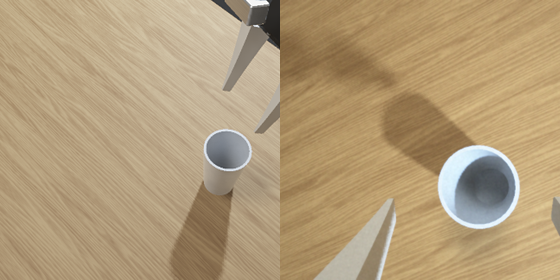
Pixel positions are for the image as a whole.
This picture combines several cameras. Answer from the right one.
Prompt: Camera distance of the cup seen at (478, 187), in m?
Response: 0.319 meters.

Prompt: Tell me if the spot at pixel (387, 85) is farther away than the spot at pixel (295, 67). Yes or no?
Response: No.

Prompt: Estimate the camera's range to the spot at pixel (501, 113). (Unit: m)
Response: 0.328 meters.

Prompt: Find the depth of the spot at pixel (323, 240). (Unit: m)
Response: 0.384 meters.

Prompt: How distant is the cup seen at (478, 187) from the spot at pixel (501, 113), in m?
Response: 0.090 meters.

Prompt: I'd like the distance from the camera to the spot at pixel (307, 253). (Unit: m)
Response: 0.389 meters.

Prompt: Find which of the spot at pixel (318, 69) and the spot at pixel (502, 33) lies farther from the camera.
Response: The spot at pixel (318, 69).

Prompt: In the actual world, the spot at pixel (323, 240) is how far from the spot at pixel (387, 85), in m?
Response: 0.220 meters.

